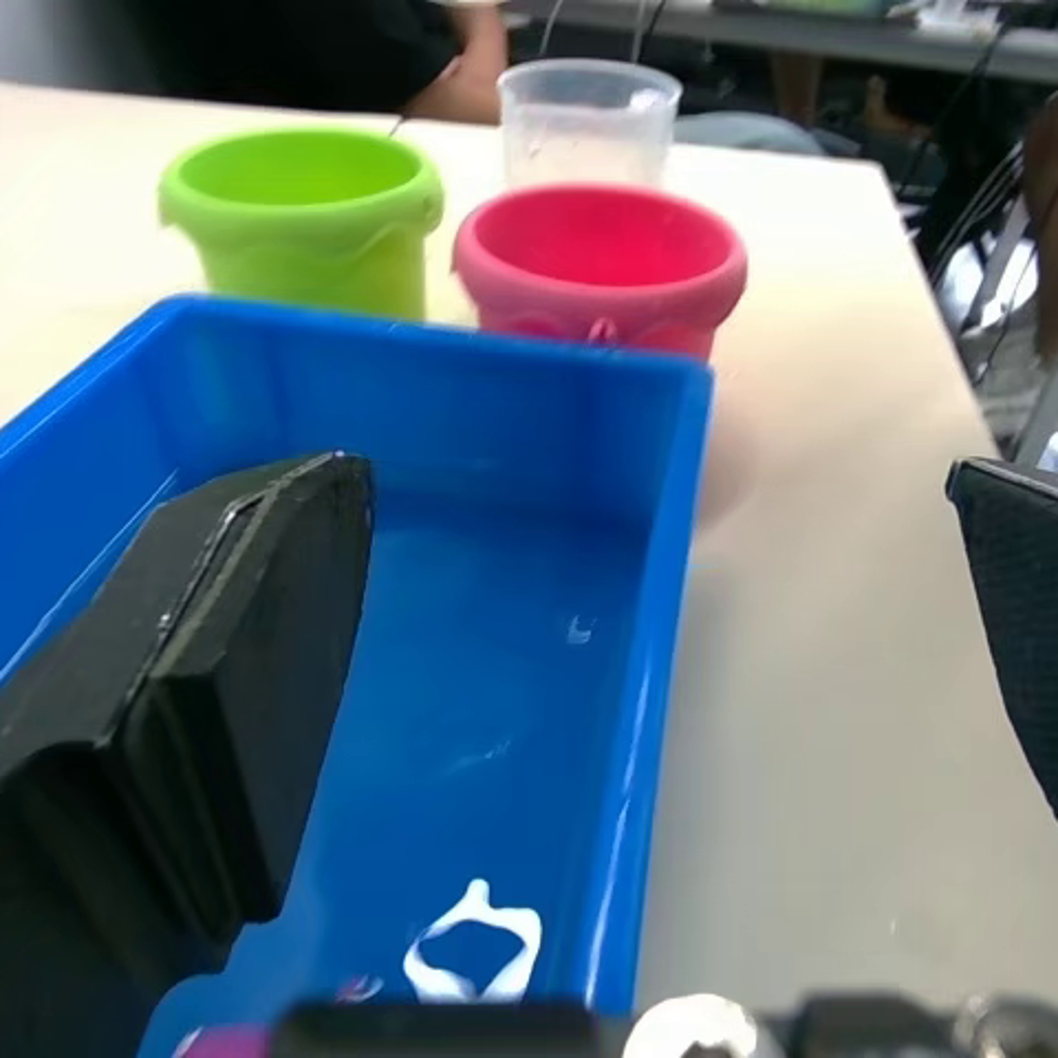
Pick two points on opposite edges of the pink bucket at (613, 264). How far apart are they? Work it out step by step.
Real span ≈ 10.6 cm
Endpoints: (455, 244), (743, 282)
Span in the image = √((743 − 455)² + (282 − 244)²) = 290 px
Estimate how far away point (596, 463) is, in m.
0.297
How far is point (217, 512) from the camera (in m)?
0.070
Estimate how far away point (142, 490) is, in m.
0.284
